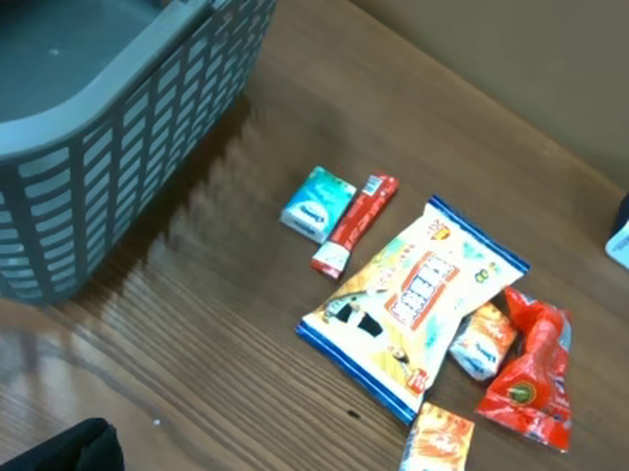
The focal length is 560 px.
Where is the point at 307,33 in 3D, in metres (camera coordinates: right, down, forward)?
(-0.007, -0.270, 0.759)

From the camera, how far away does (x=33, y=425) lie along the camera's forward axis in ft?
1.475

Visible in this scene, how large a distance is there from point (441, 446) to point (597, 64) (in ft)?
1.743

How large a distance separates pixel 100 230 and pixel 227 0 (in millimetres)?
195

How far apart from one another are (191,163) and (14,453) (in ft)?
0.992

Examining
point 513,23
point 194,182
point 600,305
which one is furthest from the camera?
point 513,23

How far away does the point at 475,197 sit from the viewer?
26.99 inches

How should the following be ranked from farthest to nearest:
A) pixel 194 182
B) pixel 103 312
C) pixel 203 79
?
pixel 194 182, pixel 103 312, pixel 203 79

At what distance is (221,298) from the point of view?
537mm

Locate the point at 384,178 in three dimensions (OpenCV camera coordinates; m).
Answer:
(0.083, -0.066, 0.649)

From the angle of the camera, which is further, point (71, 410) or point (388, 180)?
point (388, 180)

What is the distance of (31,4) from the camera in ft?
2.049

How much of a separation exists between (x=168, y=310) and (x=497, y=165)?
45.9cm

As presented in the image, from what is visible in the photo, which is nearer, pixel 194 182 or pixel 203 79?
pixel 203 79

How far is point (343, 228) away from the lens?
599mm

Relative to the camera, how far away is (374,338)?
0.524 metres

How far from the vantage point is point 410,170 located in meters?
0.681

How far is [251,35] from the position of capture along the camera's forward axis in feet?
1.678

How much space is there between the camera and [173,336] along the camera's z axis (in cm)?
50.8

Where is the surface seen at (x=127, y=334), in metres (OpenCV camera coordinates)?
(-0.156, 0.085, 0.500)

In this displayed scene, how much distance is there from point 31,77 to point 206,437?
37.9cm

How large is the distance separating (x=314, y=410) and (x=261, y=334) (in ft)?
0.278

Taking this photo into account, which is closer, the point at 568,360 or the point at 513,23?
the point at 568,360
